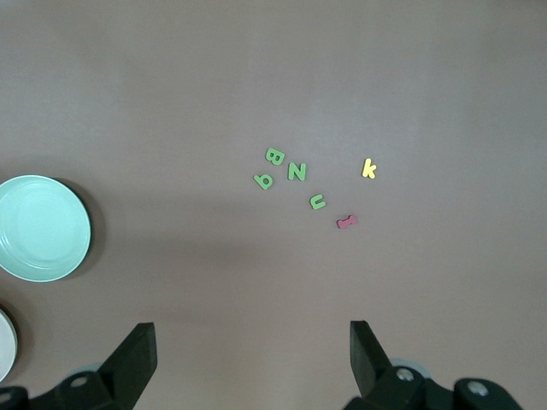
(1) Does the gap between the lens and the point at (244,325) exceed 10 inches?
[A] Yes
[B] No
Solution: A
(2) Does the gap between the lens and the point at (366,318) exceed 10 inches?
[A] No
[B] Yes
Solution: B
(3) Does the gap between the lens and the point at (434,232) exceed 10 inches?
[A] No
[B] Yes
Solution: B
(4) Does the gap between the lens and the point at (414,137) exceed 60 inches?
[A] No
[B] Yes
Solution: A
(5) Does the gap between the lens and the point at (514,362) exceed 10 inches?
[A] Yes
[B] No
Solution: A
